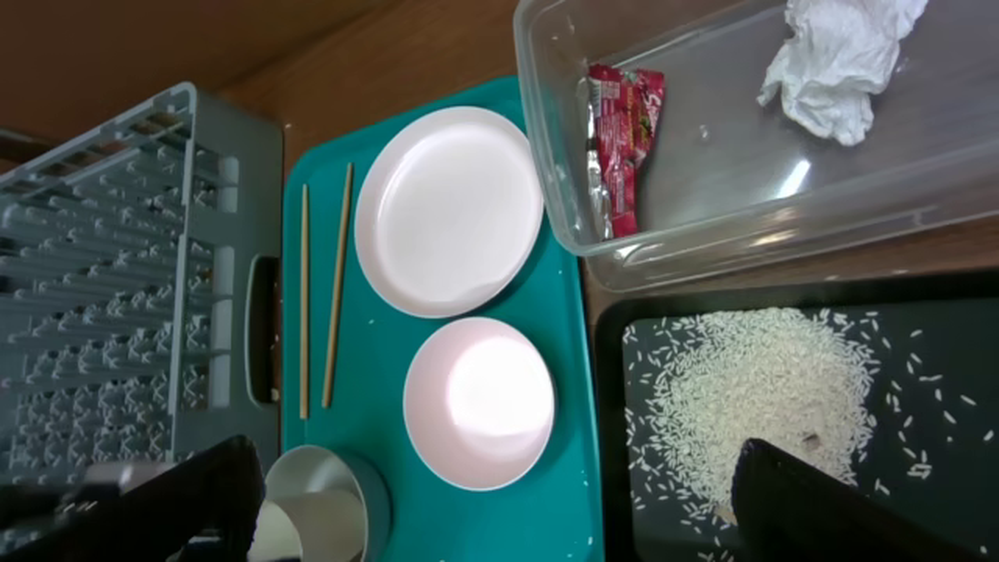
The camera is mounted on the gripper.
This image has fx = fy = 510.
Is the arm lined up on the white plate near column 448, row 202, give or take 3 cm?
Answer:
No
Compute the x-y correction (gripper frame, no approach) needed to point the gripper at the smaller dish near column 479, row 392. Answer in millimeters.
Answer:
left: 13, down: 174
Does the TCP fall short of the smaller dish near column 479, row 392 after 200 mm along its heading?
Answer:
Yes
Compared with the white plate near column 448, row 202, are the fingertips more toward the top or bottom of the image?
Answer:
Bottom
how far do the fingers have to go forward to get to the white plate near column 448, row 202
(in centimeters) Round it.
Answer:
36
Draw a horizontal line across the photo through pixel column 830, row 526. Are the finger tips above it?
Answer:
Yes
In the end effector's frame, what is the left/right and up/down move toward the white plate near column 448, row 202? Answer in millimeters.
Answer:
left: 43, down: 54
